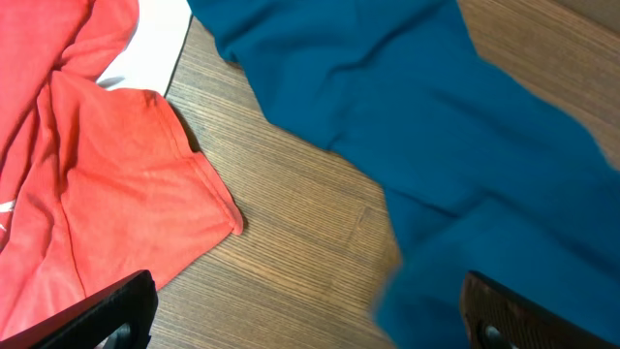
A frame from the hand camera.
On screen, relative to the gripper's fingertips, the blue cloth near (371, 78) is higher.
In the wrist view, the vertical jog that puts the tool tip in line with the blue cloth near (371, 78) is 2.4 centimetres up.
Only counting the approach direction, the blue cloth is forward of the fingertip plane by 23.6 centimetres.
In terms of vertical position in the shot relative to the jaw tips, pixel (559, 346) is further down.
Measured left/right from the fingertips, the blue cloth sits 5.8 centimetres to the right.
